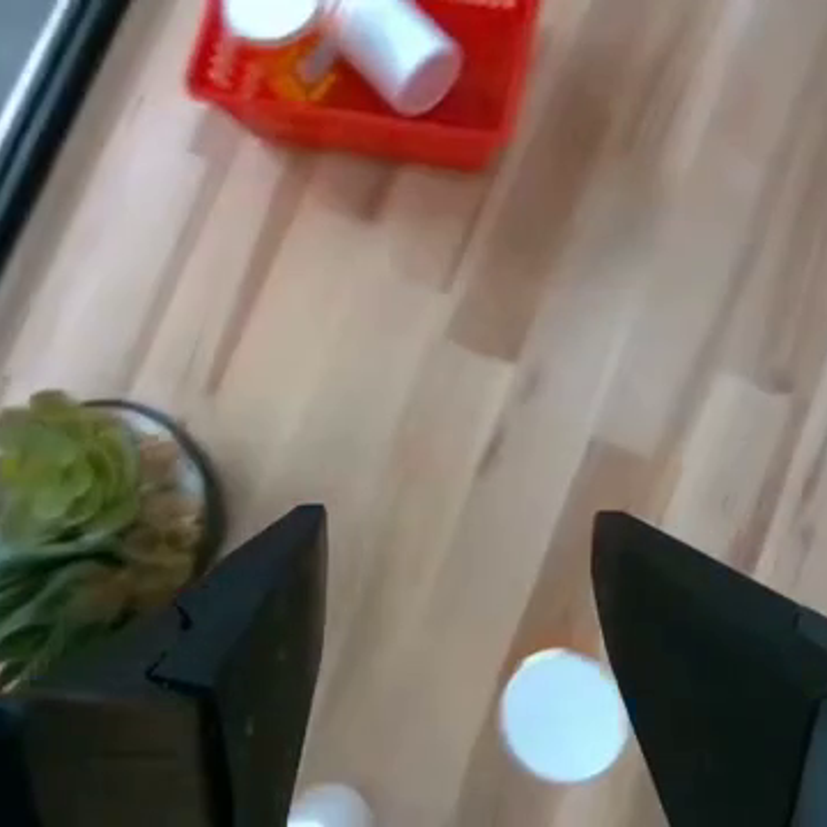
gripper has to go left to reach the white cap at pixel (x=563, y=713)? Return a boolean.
False
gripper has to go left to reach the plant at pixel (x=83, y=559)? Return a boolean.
True
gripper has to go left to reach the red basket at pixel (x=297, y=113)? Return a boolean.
True
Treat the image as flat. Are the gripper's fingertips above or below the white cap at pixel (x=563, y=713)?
Above
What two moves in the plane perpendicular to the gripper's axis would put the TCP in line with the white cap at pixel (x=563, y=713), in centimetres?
Right by 4.8 centimetres, then down by 13.7 centimetres
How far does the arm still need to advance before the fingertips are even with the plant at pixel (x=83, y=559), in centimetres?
14.2 centimetres
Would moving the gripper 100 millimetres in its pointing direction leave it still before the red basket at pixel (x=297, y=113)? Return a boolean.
True
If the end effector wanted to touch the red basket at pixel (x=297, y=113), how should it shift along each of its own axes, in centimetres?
Left by 5.9 centimetres, then up by 7.1 centimetres, then forward by 26.9 centimetres
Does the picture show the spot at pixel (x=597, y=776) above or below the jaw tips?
Below
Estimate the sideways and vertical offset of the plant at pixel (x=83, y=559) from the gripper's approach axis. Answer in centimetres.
Left by 12.8 centimetres, then down by 8.6 centimetres
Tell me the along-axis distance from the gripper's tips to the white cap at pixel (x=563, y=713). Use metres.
0.121 metres
